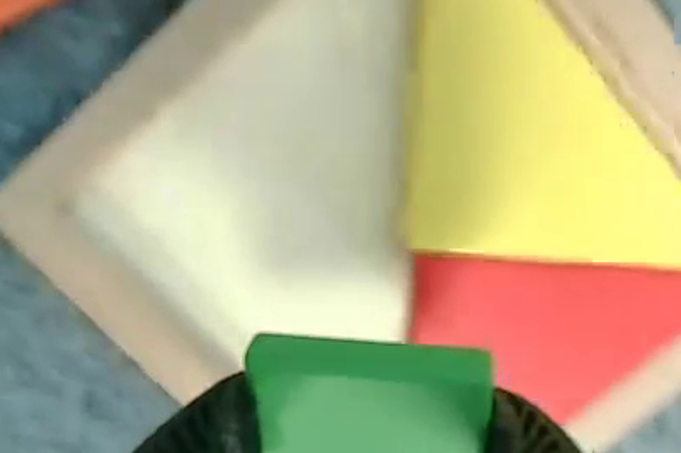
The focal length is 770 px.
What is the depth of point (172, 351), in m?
0.16
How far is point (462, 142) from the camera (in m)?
0.14
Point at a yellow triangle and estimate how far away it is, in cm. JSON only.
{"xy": [530, 167], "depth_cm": 14.7}
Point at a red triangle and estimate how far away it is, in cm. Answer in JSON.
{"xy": [564, 329], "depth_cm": 15.5}
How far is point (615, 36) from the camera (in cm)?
14.2
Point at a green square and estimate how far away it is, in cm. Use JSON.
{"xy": [371, 428], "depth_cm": 11.3}
